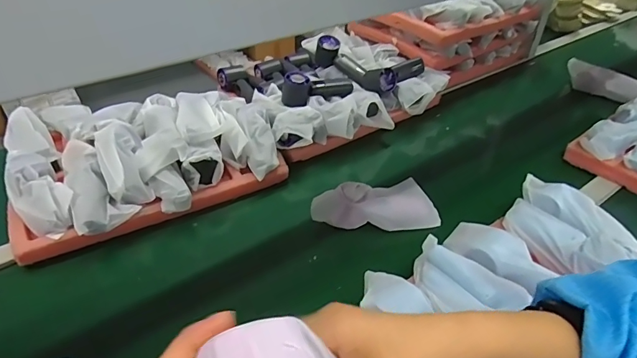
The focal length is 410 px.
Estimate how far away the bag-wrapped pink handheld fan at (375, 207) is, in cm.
65.8
